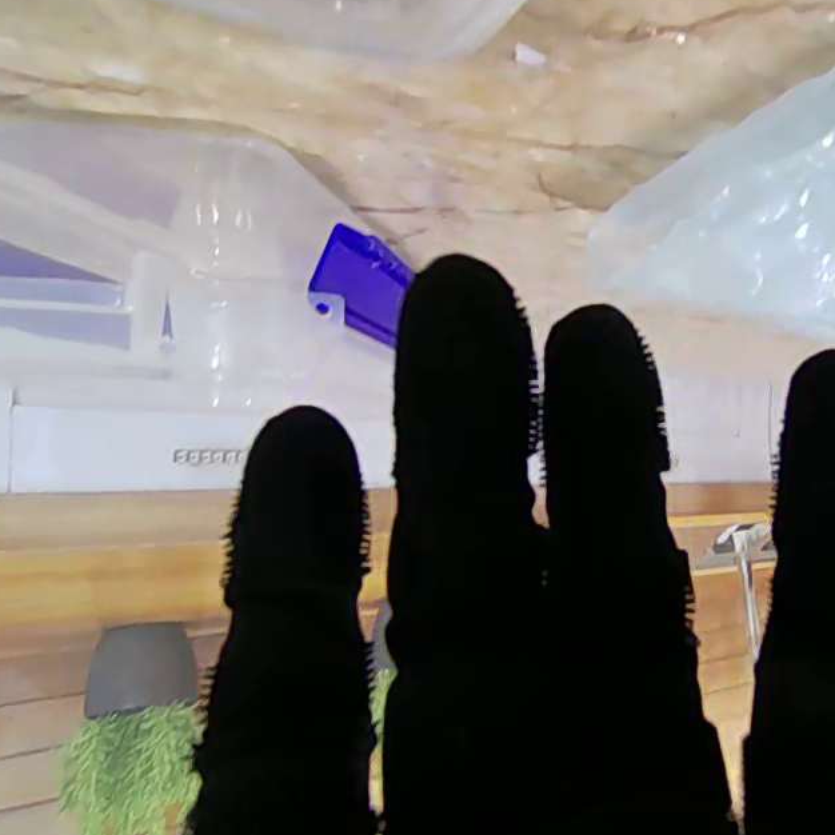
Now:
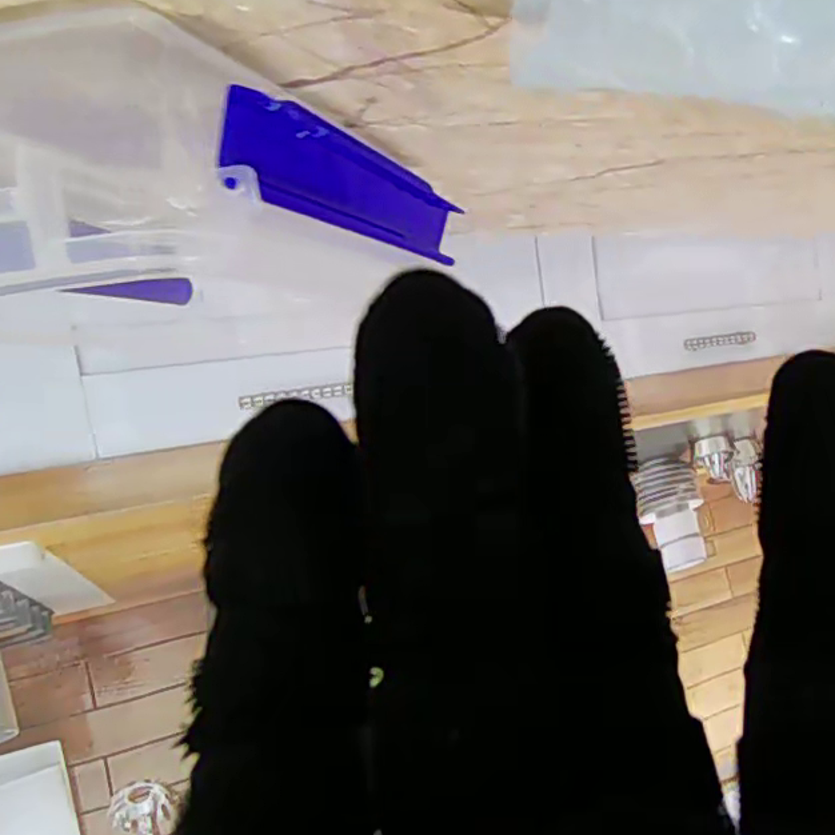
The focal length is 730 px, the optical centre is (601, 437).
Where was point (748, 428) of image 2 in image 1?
hidden
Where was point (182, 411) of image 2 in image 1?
[112, 457]
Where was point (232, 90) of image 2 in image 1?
[337, 227]
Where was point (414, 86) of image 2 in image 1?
[465, 228]
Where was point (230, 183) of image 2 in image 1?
[321, 308]
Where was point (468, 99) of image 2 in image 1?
[507, 246]
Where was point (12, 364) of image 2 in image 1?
out of view
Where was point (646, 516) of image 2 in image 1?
hidden
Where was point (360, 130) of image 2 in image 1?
[396, 247]
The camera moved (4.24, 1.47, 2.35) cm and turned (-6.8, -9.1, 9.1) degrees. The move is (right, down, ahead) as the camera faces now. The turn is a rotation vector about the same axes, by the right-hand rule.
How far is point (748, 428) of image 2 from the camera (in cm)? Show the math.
Match in image 1: hidden, so can't triangulate
Estimated depth ~ 66.0 cm
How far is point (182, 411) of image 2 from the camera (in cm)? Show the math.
Match in image 1: (112, 457)
Lens distortion: small
Without the rotation = (112, 457) rotated by (6.8, 9.1, -9.1) degrees = (267, 434)
Shift in x = 267 - 182 = 85 px
Pixels from centre = 267 - 601 = -334 px
Depth = (focal length * move right - pixels from centre * move ahead) / shift = (730 * 4.24 - (-334) * 2.35) / 85 = (3095.2 - (-784.9)) / 85 = 3880.1 / 85 = 45.6 cm
